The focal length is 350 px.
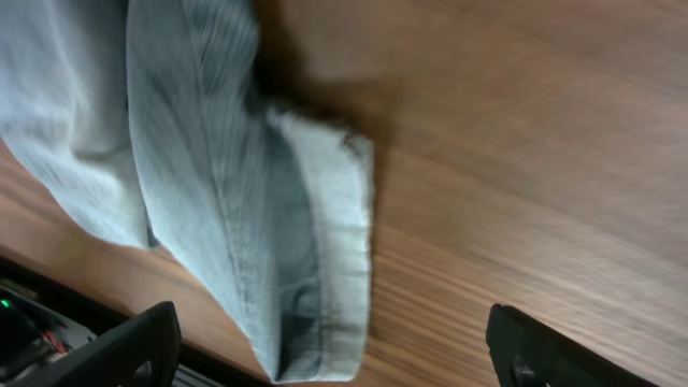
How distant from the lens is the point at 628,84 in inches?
5.31

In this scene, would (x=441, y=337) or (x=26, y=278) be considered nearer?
(x=441, y=337)

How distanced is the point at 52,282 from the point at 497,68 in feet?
1.477

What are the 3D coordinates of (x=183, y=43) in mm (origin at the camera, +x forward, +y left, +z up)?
(155, 70, 67)

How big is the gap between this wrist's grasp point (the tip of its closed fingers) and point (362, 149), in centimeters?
9.6

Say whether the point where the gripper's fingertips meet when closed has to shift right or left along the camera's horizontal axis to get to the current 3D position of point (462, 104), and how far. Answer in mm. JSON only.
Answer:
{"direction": "right", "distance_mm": 55}

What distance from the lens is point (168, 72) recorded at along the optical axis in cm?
16.0

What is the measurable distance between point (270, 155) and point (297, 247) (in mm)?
63

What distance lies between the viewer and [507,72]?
14.5 centimetres

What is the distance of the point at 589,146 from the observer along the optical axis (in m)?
0.150

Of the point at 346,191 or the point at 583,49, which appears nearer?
the point at 583,49

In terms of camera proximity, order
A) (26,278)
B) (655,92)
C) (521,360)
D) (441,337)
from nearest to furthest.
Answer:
1. (521,360)
2. (655,92)
3. (441,337)
4. (26,278)

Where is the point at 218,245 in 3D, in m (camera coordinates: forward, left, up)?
(0.193, 0.067, -0.029)

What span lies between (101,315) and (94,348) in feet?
1.166

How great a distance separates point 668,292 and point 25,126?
0.363 m

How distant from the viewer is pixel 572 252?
0.574ft

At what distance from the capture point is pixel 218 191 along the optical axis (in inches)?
7.08

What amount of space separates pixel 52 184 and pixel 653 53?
319 millimetres

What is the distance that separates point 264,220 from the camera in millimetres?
191

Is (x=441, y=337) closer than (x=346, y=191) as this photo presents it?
No

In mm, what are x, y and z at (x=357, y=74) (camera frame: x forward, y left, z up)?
(165, -8, 56)

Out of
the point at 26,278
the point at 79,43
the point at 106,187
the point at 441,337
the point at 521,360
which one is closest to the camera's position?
the point at 521,360

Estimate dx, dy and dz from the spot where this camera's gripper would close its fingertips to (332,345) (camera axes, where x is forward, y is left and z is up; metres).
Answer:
(0.140, 0.005, -0.069)

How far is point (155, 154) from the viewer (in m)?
0.178

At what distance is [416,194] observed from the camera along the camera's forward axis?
186 mm

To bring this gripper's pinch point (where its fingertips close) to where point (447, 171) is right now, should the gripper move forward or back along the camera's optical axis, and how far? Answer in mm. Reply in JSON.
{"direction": "forward", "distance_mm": 80}
